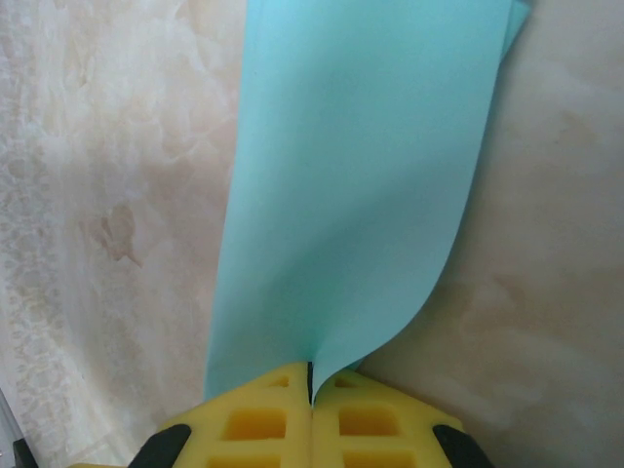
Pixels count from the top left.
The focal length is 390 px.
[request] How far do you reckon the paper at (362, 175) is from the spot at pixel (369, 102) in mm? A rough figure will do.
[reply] 13 millimetres.
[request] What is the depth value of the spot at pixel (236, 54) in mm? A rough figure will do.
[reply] 102 millimetres.
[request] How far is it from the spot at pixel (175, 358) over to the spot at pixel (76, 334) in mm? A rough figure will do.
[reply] 135 millimetres.
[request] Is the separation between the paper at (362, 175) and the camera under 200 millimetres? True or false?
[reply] True.
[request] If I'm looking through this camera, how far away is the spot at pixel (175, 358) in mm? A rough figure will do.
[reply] 150 millimetres.
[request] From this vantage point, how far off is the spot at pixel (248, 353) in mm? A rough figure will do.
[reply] 102 millimetres.
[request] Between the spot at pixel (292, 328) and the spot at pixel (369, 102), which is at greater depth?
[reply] The spot at pixel (292, 328).
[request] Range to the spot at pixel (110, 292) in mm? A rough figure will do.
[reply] 191 millimetres.
